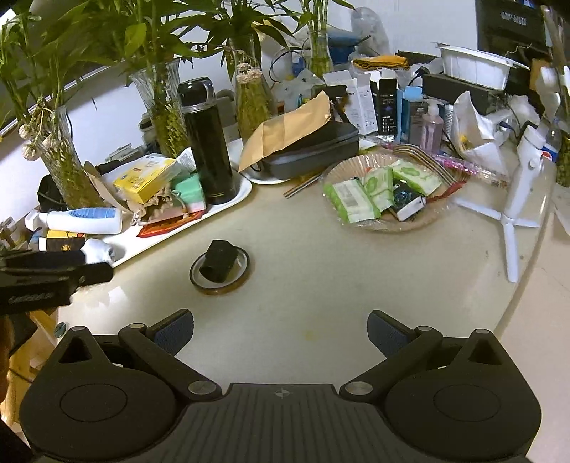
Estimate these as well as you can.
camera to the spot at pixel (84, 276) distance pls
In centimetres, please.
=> Estimated at 16.0 centimetres.
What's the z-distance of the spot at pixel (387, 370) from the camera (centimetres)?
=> Estimated at 6.1 centimetres.
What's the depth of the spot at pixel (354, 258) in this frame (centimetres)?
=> The camera is 36.2 centimetres from the spot at pixel (354, 258).
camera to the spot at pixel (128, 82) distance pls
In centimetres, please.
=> Looks like 48.1 centimetres.
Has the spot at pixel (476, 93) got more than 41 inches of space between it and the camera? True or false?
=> False
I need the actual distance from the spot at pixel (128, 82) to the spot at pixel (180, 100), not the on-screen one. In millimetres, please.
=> Just about 289 millimetres.
